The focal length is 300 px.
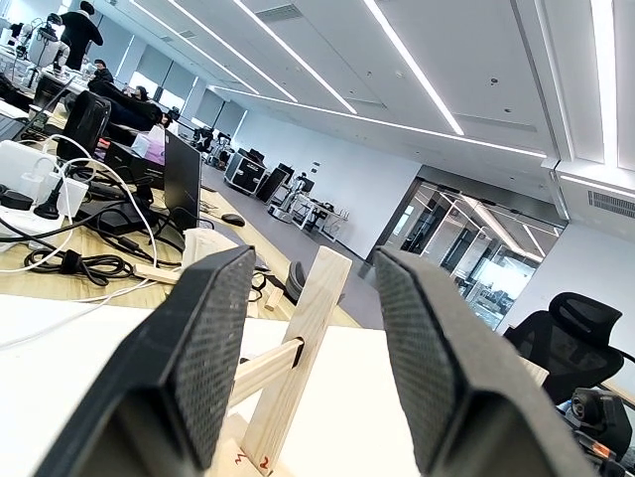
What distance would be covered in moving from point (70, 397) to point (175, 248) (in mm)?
479

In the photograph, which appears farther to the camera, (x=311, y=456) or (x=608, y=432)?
(x=311, y=456)

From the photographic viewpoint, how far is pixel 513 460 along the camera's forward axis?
47mm

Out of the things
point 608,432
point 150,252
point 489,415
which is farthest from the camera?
point 150,252

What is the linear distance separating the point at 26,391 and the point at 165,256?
16.52 inches

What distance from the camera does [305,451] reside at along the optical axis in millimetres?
365

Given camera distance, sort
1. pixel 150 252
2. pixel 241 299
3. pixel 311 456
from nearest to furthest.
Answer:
pixel 241 299 → pixel 311 456 → pixel 150 252

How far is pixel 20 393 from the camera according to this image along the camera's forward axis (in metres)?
0.26

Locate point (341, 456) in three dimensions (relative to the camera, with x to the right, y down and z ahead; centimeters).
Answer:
(3.4, 27.2, 38.9)

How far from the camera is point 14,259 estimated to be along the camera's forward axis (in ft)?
1.35

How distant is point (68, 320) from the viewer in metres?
0.37

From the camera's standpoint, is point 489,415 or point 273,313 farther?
point 273,313

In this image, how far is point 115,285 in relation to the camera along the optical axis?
1.590ft

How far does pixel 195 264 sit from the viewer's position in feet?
0.25

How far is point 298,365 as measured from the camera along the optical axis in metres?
0.27

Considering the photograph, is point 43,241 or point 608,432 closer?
point 608,432

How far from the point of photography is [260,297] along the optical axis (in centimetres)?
72.0

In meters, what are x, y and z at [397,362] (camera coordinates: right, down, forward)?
(0.021, 0.031, 0.079)

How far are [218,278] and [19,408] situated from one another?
31.9 cm

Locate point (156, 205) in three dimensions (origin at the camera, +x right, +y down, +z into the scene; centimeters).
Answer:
(-50.9, -12.9, 96.4)

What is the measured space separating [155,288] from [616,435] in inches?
24.06

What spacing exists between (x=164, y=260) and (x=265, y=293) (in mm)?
245

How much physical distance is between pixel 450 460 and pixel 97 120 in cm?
115.0
